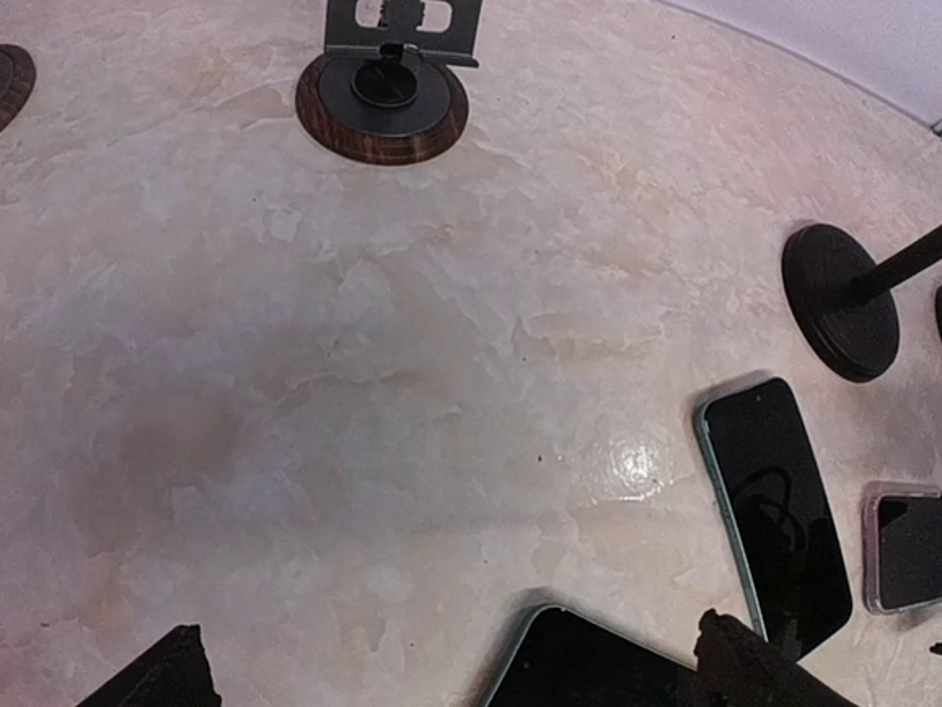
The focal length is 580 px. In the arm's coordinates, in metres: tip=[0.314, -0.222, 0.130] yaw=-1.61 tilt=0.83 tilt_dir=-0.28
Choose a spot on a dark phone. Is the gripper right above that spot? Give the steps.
Dark phone: at (918, 566)
Where the gripper would land: (372, 615)
Error right in the picture: about 0.333 m
Error up in the picture: about -0.014 m (measured parallel to the ground, though from here the point appears above the landing spot)
Picture right, in the arm's axes = (cos(yaw), sin(yaw)) = (cos(-1.61), sin(-1.61)) = (-0.039, -0.999)
Picture up, in the arm's axes = (-sin(yaw), cos(yaw)) = (0.999, -0.039)
Move = error right * picture right + error up * picture up = 0.333 * (-0.039, -0.999) + (-0.014) * (0.999, -0.039) = (-0.027, -0.332) m
Target = tip + move = (0.314, -0.222) + (-0.027, -0.332) = (0.287, -0.554) m
Distance to move = sqrt((-0.027)^2 + (-0.332)^2) = 0.333 m
Lined up (within 0.02 m)? 0.333 >= 0.02, so no
